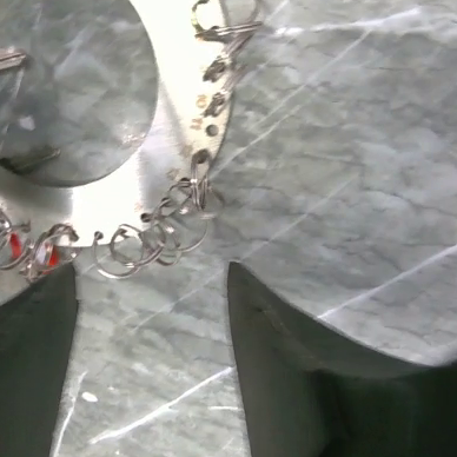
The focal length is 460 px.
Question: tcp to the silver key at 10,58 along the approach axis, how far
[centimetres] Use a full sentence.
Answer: Along the tool axis, the silver key at 10,58 sits beyond the tool tip by 8.3 cm.

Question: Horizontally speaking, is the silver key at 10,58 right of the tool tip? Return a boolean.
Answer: false

